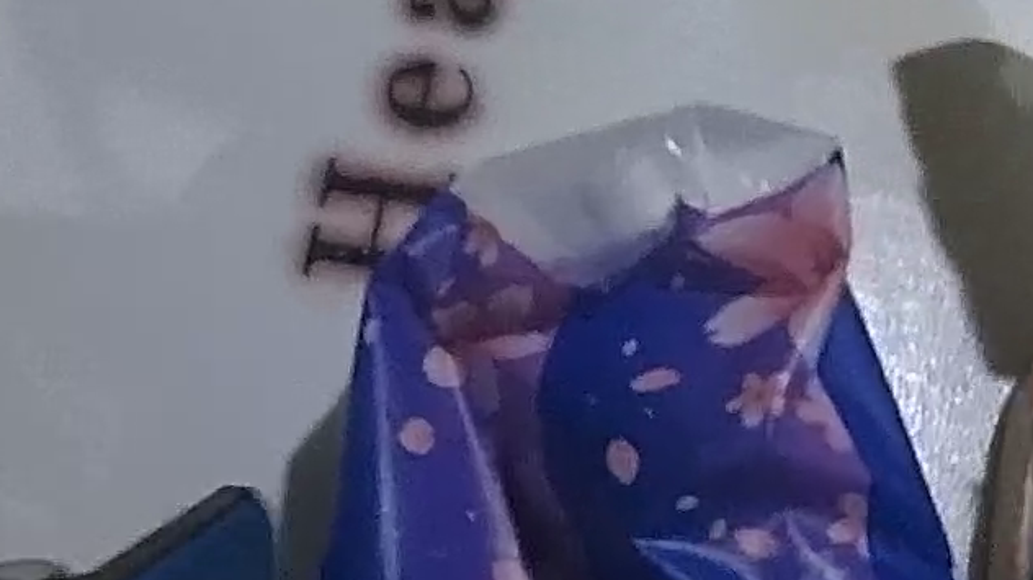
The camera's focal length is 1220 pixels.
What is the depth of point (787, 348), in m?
0.153
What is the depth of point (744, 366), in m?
0.151
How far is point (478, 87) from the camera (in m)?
0.235
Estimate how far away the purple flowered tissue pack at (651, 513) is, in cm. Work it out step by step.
Physical size ≈ 7.8 cm
Edges: (325, 577), (919, 461)
Apparent size = sqrt((919 - 325)^2 + (577 - 461)^2) = 605 px
Distance = focal length * physical size / apparent size = 1220 * 7.8 / 605 = 15.7 cm
